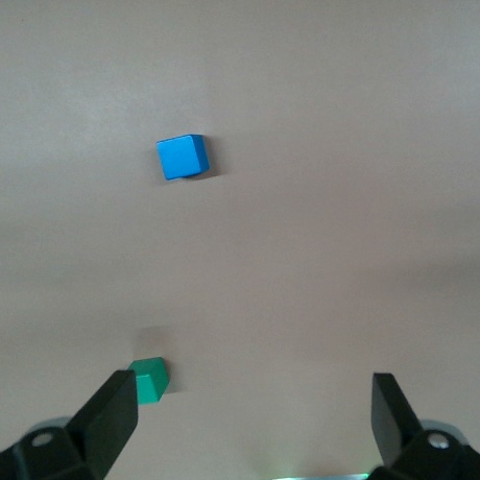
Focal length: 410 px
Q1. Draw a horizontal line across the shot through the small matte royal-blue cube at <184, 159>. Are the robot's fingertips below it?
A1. yes

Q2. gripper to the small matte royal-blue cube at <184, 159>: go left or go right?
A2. left

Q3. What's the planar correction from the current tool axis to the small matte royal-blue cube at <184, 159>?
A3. left: 11 cm / up: 12 cm

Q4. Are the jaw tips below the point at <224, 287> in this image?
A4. yes

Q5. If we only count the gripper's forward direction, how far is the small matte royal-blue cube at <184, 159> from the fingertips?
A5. approximately 36 cm

